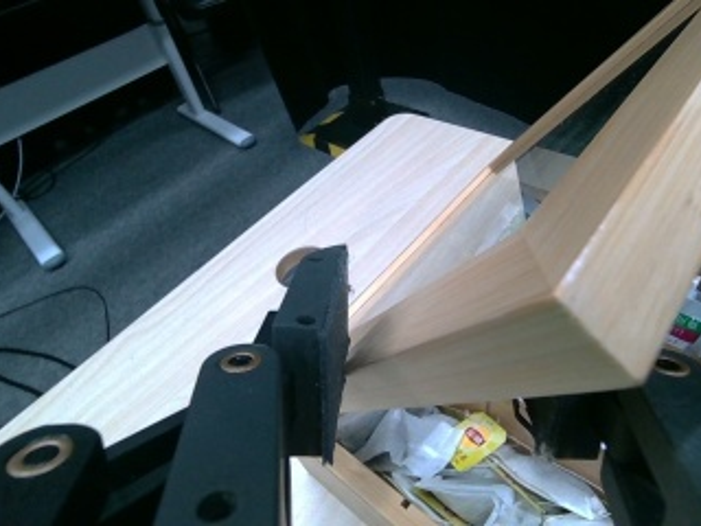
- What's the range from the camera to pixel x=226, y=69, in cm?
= 239.9
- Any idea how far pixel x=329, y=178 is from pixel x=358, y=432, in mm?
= 305
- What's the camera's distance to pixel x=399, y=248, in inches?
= 16.4
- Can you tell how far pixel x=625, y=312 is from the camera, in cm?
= 5.1
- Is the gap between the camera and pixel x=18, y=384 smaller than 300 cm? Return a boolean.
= true
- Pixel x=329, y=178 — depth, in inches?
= 20.0
